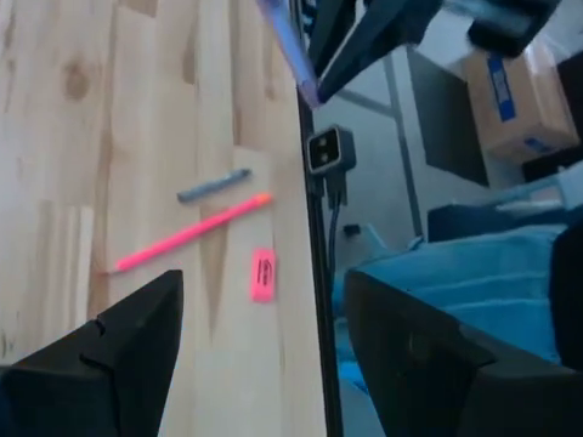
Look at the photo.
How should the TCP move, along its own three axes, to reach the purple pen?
Go 2.8 cm right, 6.2 cm up and 14.0 cm forward.
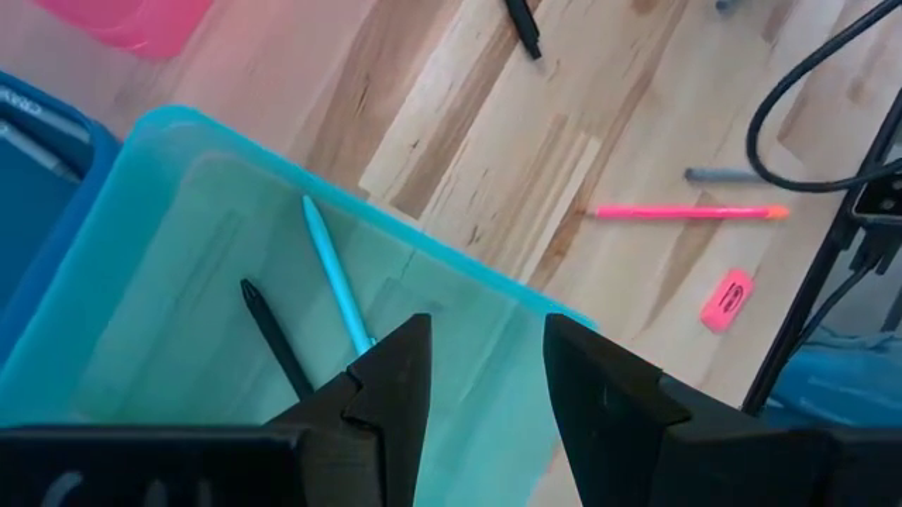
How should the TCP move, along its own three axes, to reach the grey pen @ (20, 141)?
Go 23.0 cm left, 3.2 cm up and 13.8 cm forward.
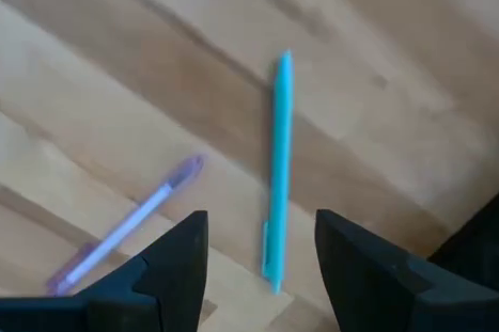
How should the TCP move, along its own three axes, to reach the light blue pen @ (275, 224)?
Go 1.5 cm right, 5.2 cm down and 8.9 cm forward.
